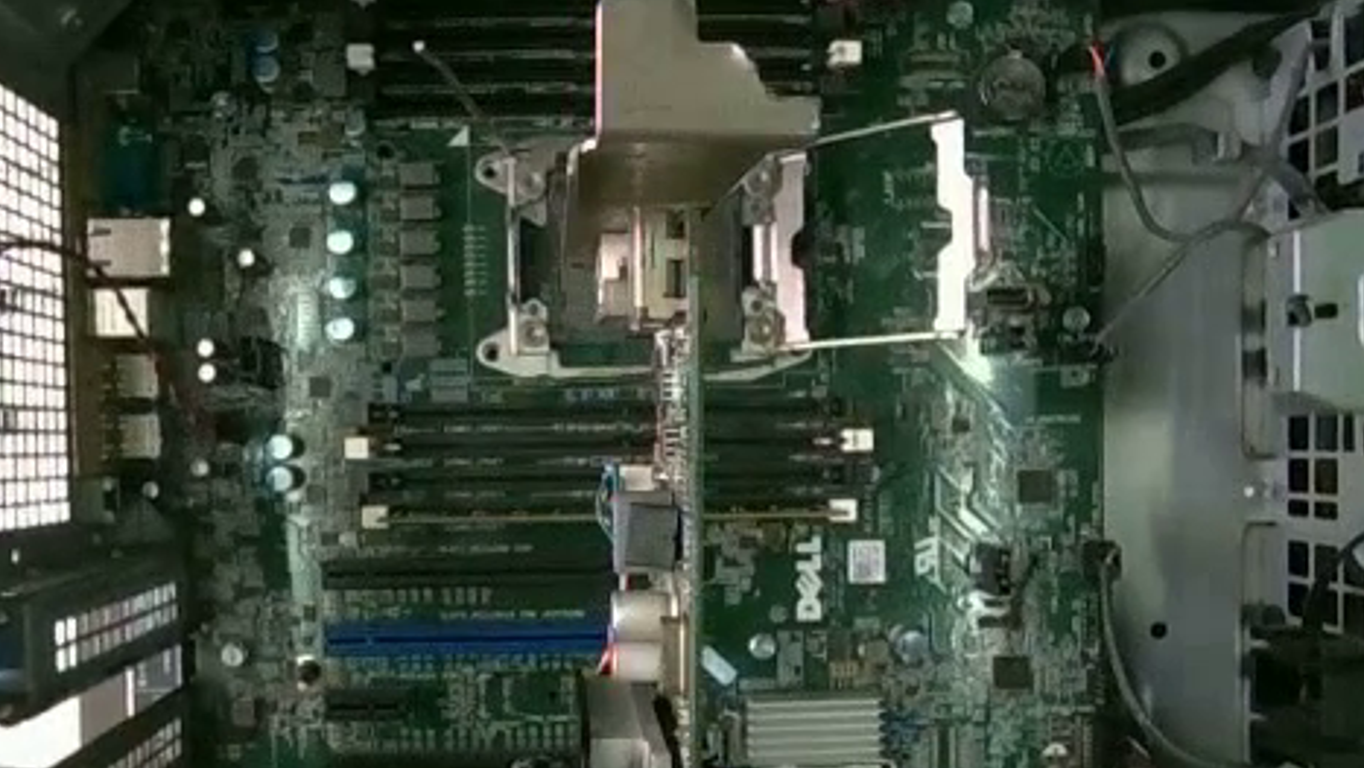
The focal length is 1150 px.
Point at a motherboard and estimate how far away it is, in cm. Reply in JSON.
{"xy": [439, 360], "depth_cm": 35.5}
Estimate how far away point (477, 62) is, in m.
0.352
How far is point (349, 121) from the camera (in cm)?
34.9
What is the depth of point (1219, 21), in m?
0.372
